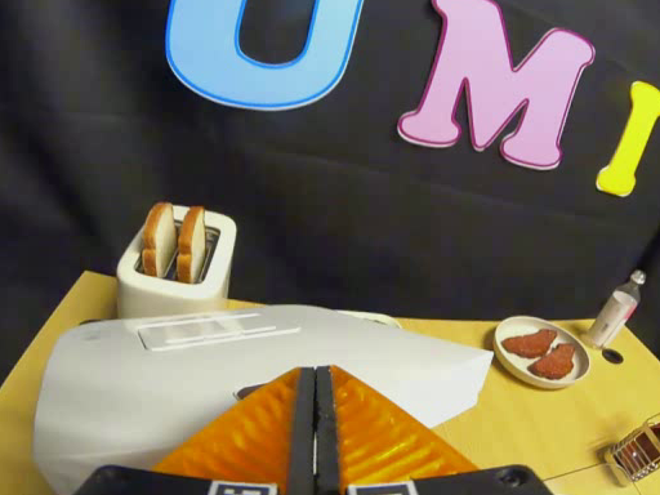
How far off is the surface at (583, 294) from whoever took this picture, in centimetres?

93.0 centimetres

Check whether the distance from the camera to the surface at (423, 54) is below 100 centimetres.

Yes

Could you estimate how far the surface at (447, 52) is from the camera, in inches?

22.2 inches

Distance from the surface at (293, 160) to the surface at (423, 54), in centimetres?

28.3 centimetres

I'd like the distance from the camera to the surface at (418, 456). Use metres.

0.091 metres

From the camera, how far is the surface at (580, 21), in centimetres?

55.2 centimetres

